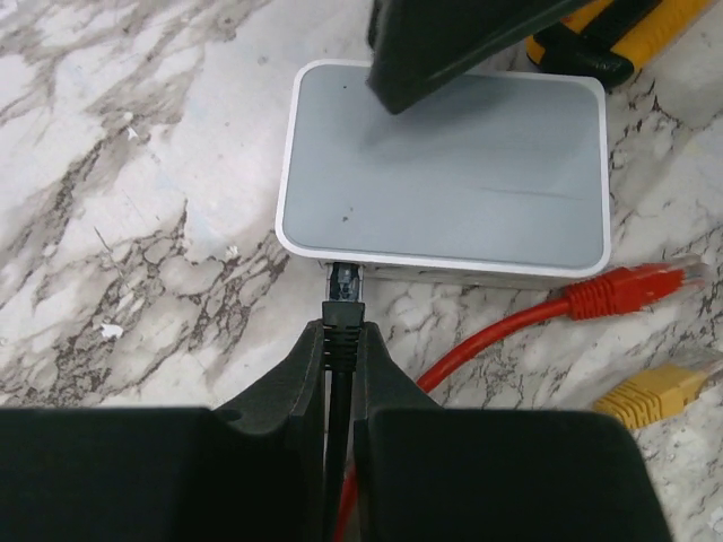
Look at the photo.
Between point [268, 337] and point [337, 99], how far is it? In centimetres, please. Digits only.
8.6
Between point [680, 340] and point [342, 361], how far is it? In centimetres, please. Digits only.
11.4
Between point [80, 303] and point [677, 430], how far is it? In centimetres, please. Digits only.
21.9
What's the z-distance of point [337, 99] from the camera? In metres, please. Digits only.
0.145
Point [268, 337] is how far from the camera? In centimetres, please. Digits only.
16.3
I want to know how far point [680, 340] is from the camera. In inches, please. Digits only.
5.8
